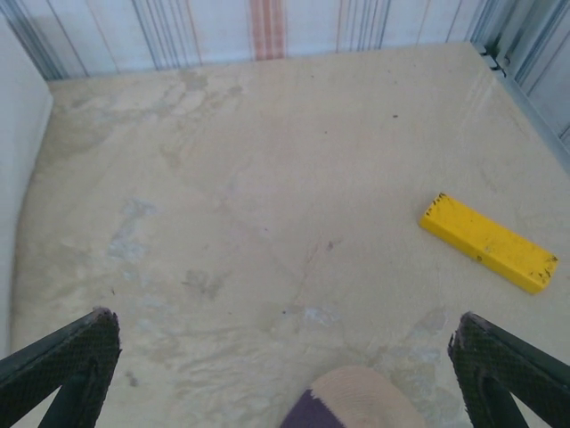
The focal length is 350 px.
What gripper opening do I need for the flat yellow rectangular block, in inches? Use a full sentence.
A gripper closing on the flat yellow rectangular block needs an opening of about 1.2 in.
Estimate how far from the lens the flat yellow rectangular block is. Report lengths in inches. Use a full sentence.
The distance from the camera to the flat yellow rectangular block is 9.8 in.
